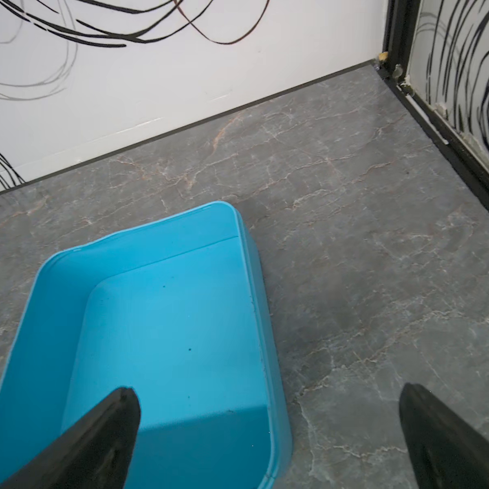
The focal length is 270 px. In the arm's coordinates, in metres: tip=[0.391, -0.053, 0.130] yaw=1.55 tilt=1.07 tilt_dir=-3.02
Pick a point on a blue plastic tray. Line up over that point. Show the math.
Blue plastic tray: pixel (147, 311)
Where the gripper would land: (306, 418)
Error right in the picture ≈ -0.143 m
Error up in the picture ≈ 0.084 m
Picture right, in the arm's axes = (cos(yaw), sin(yaw)) = (cos(1.55), sin(1.55)) = (0.021, 1.000)
Picture up, in the arm's axes = (-sin(yaw), cos(yaw)) = (-1.000, 0.021)
Move = error right · picture right + error up · picture up = -0.143 · (0.021, 1.000) + 0.084 · (-1.000, 0.021) = (-0.087, -0.141) m
Target = tip + move = (0.391, -0.053) + (-0.087, -0.141) = (0.304, -0.194) m
Distance to move = √((-0.087)² + (-0.141)²) = 0.166 m
Lined up to begin with (within 0.02 m)? 0.166 ≥ 0.02, so no
